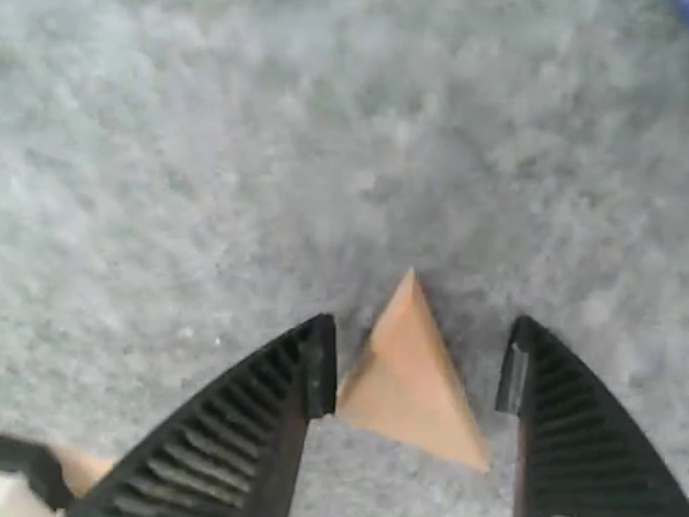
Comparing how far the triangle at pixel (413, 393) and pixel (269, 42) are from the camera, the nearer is pixel (269, 42).
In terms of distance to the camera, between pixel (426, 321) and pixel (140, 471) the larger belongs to pixel (426, 321).
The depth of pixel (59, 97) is 10.7 cm.
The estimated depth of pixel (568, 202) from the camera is 10.3 cm.
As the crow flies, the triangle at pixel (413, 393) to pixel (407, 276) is 2.5 cm.
